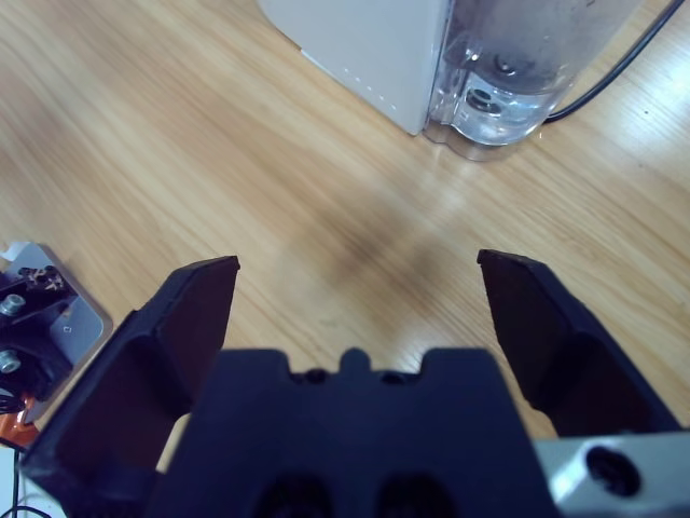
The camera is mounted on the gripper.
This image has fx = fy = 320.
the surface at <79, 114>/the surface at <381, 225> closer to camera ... the surface at <381, 225>
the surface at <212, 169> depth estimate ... 266 millimeters
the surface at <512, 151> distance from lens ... 237 millimeters
